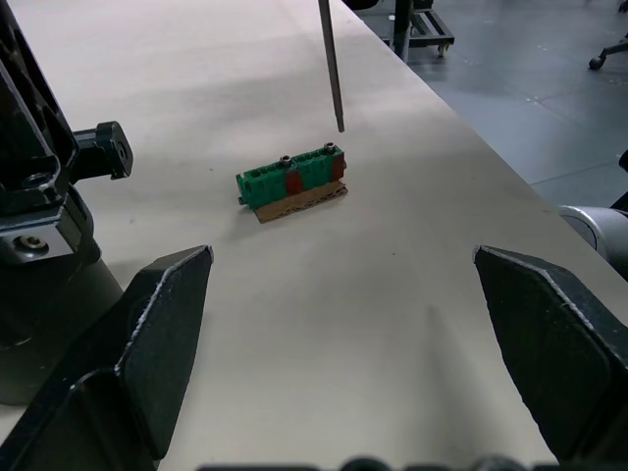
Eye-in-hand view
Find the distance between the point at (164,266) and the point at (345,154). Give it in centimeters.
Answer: 14.0cm
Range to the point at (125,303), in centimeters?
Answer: 6.6cm
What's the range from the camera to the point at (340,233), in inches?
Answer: 6.3in
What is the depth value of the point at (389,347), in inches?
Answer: 4.7in
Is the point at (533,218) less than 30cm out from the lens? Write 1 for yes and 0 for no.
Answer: 1
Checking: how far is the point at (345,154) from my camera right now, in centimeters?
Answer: 20.1cm
